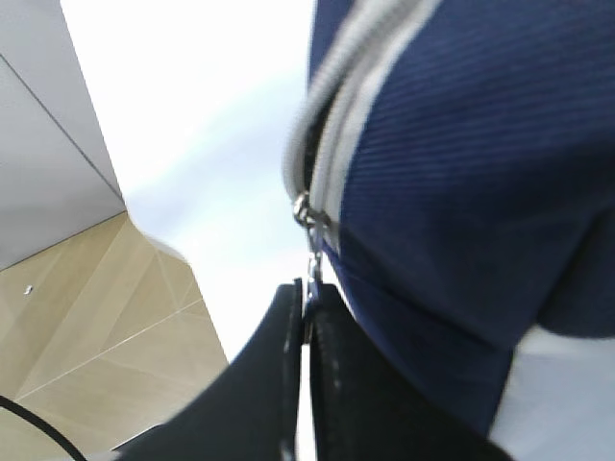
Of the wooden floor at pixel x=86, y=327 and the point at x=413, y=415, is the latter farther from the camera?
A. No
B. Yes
A.
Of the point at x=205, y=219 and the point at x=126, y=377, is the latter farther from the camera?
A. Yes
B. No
A.
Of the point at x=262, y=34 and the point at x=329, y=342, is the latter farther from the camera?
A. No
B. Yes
A.
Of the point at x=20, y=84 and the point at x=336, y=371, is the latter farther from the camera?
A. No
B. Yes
A.
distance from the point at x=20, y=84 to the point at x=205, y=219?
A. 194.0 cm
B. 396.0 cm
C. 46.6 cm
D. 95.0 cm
D.
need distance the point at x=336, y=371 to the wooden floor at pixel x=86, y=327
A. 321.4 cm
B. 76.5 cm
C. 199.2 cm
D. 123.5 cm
D.
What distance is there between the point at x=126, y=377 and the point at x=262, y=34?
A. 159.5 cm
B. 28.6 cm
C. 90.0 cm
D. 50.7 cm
C.
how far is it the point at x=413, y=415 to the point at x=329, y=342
2.5 cm
